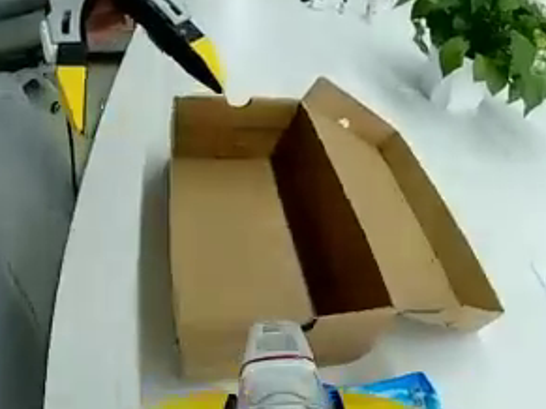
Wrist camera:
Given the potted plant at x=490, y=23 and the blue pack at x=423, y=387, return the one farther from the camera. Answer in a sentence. Out of the potted plant at x=490, y=23 and the blue pack at x=423, y=387, the one further from the camera is the potted plant.
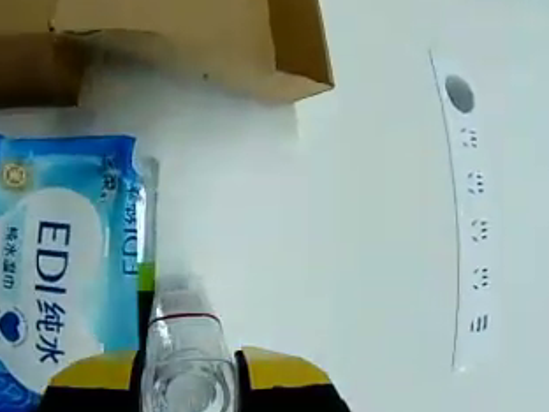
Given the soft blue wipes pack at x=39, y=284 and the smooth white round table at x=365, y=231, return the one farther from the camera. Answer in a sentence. Out of the soft blue wipes pack at x=39, y=284 and the smooth white round table at x=365, y=231, the one further from the camera is the smooth white round table.
